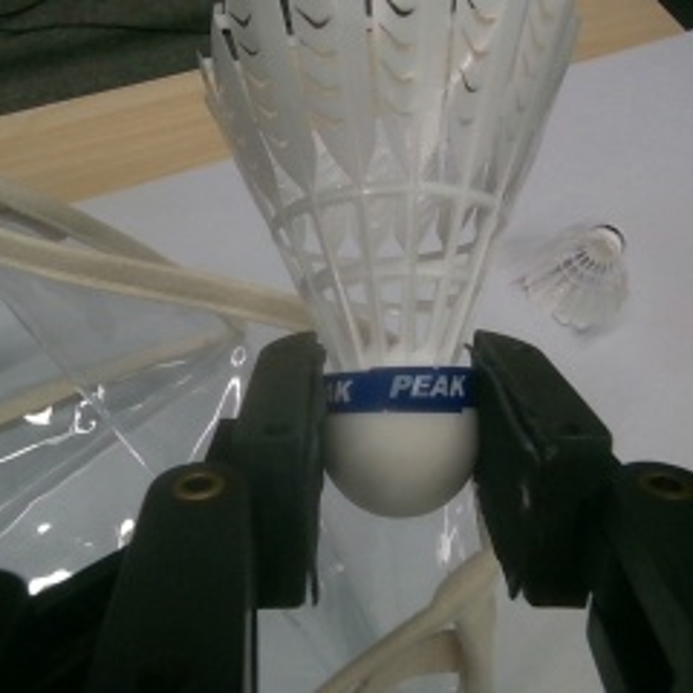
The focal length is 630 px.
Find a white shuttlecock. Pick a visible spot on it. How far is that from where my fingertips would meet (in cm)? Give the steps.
Where the fingertips would meet: pixel (389, 388), depth ≈ 11.4 cm
White shuttlecock: pixel (576, 281), depth ≈ 41.8 cm
Ahead = object depth - fingertip depth = 41.8 - 11.4 = 30.4 cm
Right of the fingertips ≈ 15.1 cm
Down from the fingertips ≈ -5.1 cm
Total distance = √(ahead² + right² + down²) = √(30.4² + 15.1² + (-5.1)²) = 34.3 cm
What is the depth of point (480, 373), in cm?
9.6
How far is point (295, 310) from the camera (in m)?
0.18
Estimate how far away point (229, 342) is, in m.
0.36
